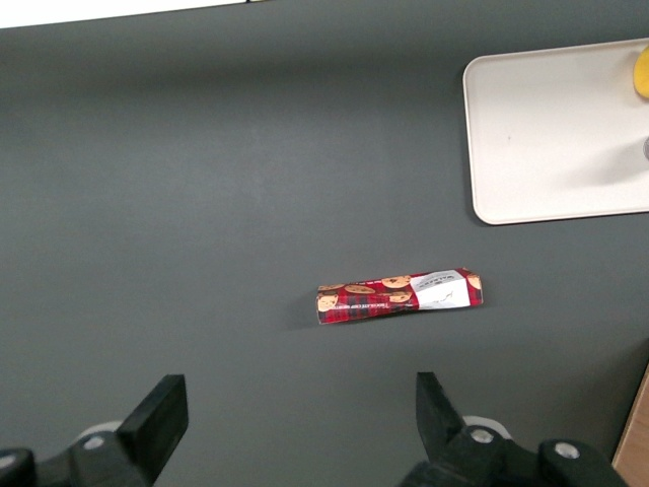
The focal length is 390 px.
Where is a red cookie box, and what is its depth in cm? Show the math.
Location: (456, 288)
Edges: (316, 305), (480, 285)
Span in pixels = √((480 − 316)² + (305 − 285)²) = 165 px
True span ≈ 23.2 cm
Depth = focal length × true span / span in pixels = 390 × 23.2 / 165 = 54.8 cm
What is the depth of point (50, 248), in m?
0.67
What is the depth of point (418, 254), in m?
0.64
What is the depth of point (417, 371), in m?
0.64
